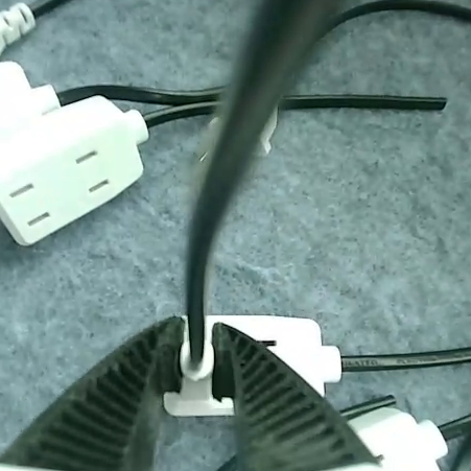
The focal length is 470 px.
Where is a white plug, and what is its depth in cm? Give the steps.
Position in the image: (50, 171)
Edge pixels: (41, 117), (92, 209)
Size in the image = sqrt((92 - 41)^2 + (209 - 117)^2) = 105 px
True size ≈ 3.2 cm
Depth = focal length * true size / size in the image = 470 * 3.2 / 105 = 14.3 cm
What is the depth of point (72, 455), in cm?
7.8
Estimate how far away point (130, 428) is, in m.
0.086
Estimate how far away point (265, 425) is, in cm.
8.6
